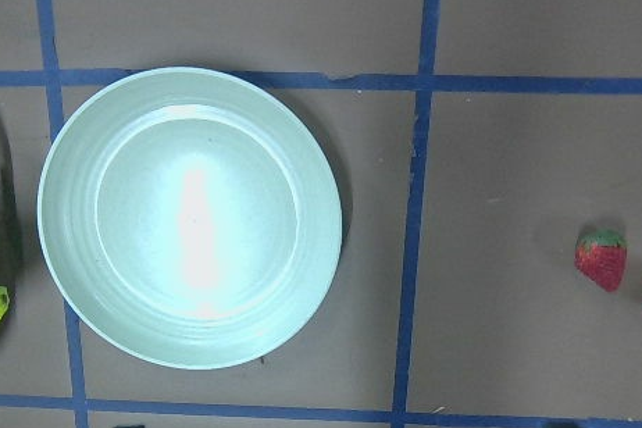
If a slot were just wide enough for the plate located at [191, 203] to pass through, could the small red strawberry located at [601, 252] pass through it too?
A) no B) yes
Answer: B) yes
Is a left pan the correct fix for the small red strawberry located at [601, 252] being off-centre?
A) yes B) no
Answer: B) no
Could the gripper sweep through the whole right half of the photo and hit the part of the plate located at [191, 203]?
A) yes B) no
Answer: B) no
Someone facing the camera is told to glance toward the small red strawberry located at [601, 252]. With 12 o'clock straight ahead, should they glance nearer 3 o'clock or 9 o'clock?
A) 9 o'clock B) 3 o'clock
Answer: A) 9 o'clock
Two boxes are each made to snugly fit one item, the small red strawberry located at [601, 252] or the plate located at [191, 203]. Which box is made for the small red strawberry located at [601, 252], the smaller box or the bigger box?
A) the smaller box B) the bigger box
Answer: A) the smaller box
